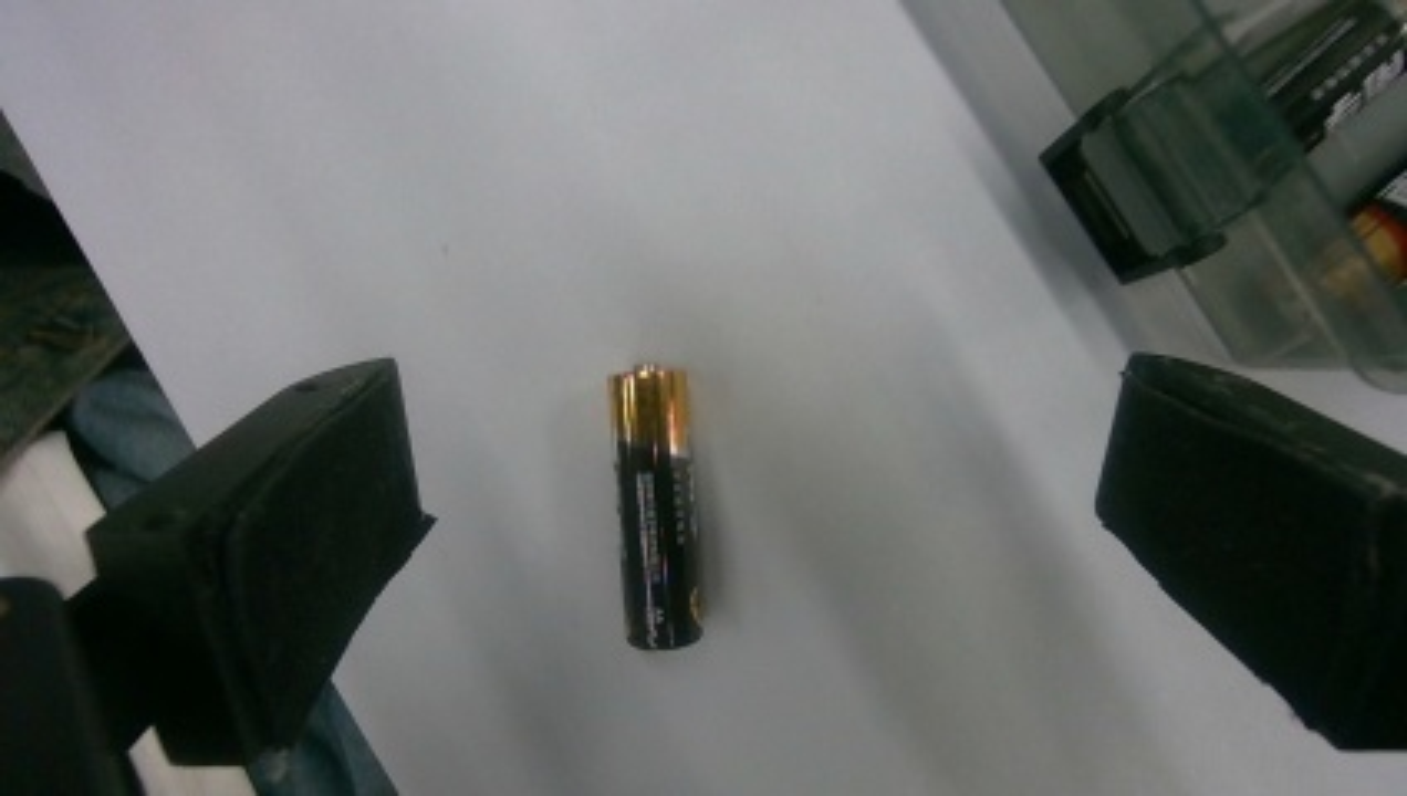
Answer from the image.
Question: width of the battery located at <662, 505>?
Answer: The span of the battery located at <662, 505> from edge to edge is 0.013 m.

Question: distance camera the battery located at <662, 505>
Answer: From the viewpoint of this photo, the battery located at <662, 505> is 0.125 m away.

